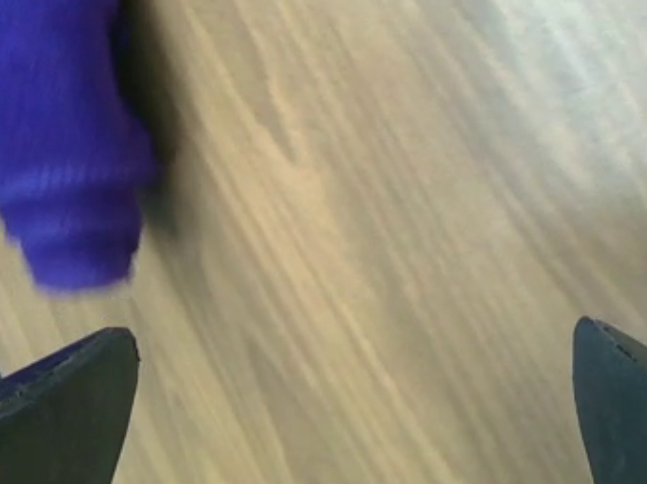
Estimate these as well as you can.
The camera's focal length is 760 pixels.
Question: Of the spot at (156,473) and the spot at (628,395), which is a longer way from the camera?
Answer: The spot at (156,473).

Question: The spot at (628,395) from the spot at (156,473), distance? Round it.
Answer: 0.27 m.

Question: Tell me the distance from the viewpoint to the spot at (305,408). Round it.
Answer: 0.26 m.

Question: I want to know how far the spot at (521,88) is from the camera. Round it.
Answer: 0.17 m.

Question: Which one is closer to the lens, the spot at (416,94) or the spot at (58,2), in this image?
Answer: The spot at (416,94).

